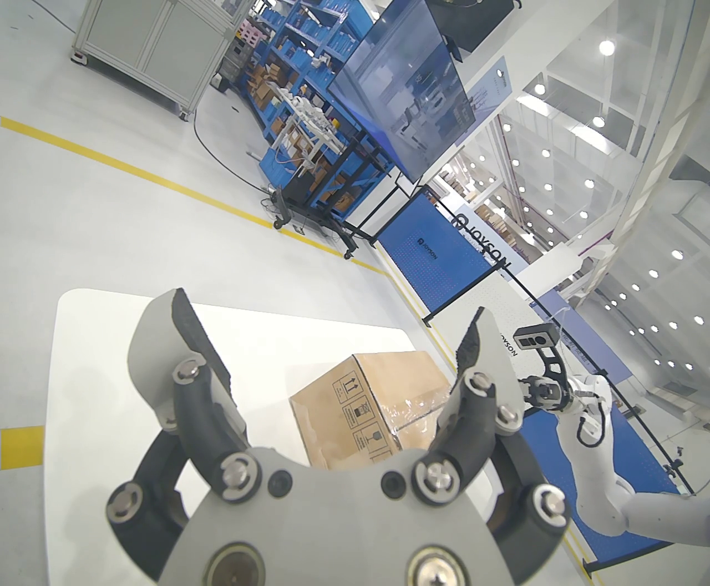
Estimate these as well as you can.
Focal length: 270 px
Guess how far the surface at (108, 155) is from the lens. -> 57.3 inches
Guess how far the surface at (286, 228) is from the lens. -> 97.2 inches
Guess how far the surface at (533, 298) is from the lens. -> 109.9 inches
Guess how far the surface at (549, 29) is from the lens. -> 87.4 inches
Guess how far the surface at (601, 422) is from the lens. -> 17.0 inches
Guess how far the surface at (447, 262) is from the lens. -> 133.0 inches
